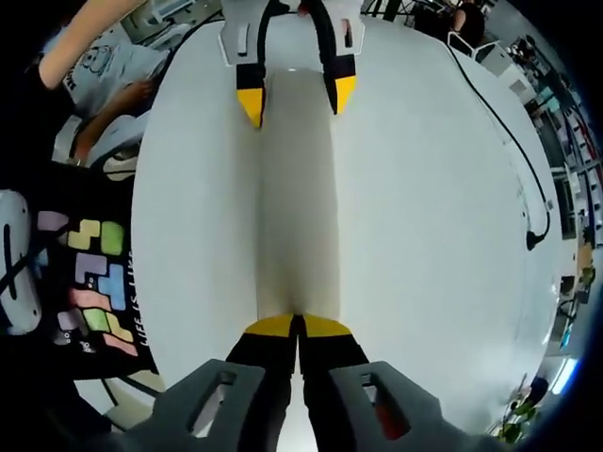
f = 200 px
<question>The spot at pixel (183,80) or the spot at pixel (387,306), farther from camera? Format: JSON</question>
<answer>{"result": "spot at pixel (183,80)"}</answer>
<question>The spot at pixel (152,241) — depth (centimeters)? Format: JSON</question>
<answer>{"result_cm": 15.3}</answer>
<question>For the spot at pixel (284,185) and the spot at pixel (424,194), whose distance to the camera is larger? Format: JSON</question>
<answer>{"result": "spot at pixel (424,194)"}</answer>
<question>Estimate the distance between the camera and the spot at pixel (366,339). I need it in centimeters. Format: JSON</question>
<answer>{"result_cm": 15.0}</answer>
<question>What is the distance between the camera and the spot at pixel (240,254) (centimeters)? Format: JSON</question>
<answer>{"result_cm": 15.5}</answer>
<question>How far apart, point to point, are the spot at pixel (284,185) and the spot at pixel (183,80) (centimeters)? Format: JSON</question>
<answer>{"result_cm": 22.7}</answer>
